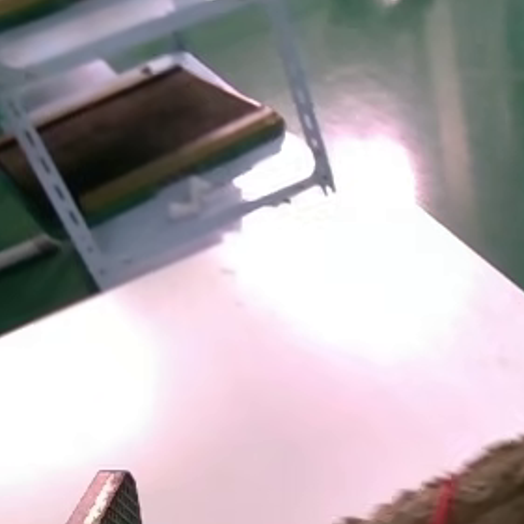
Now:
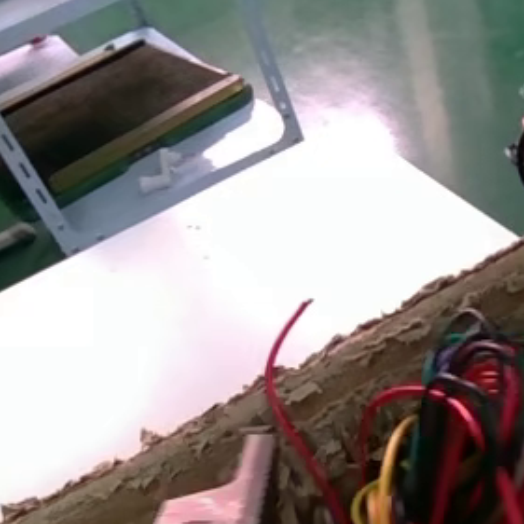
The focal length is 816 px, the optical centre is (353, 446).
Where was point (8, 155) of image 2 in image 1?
[43, 176]
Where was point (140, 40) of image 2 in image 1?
[177, 65]
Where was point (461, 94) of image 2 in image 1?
[487, 133]
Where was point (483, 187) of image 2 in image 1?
[505, 228]
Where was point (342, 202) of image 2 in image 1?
[374, 259]
